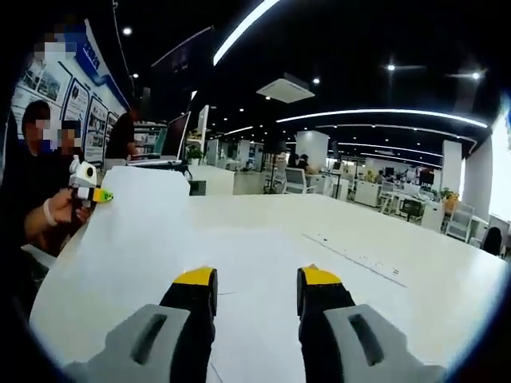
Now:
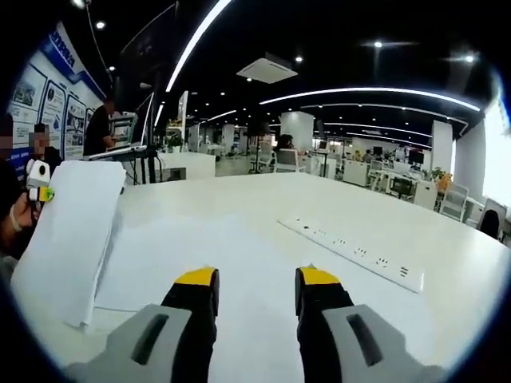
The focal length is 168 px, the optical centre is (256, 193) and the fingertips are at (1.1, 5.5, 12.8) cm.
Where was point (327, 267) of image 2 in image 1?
[329, 268]
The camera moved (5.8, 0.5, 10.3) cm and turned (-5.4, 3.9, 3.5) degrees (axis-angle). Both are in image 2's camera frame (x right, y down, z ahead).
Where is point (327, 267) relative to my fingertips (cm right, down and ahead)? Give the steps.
Match in image 1: (329, 268)
Lens distortion: too large to triangulate
Depth: about 19.2 cm
Right of the camera: about 9.4 cm
Down from the camera: about 9.8 cm
From the fingertips = (right, down, depth) - fingertips = (9.4, 9.8, 19.2) - (1.1, 5.5, 12.8) = (8.3, 4.3, 6.4) cm
Would the fingertips close on that exact spot? no
